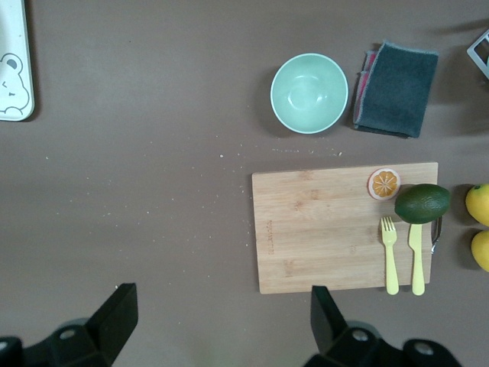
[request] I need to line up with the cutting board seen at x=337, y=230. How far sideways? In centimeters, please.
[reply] 18.2 centimeters to the right.
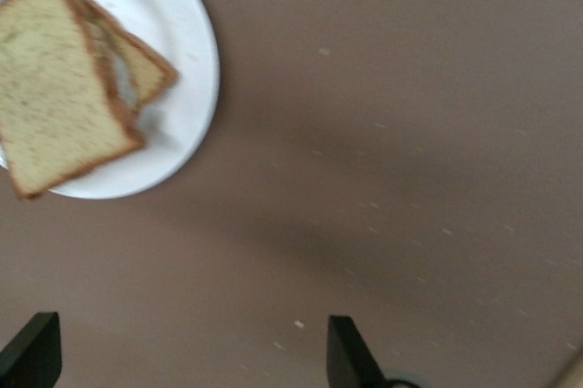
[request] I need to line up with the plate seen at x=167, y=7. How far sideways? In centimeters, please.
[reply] 3.3 centimeters to the left.
